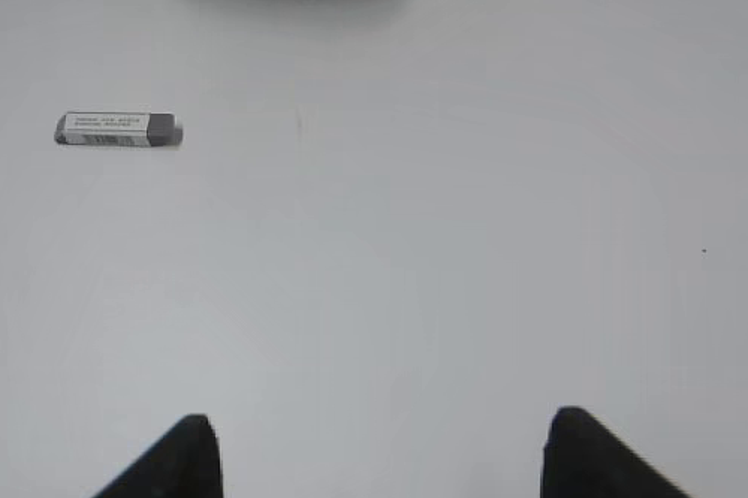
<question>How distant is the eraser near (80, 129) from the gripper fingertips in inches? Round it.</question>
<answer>It measures 13 inches.</answer>
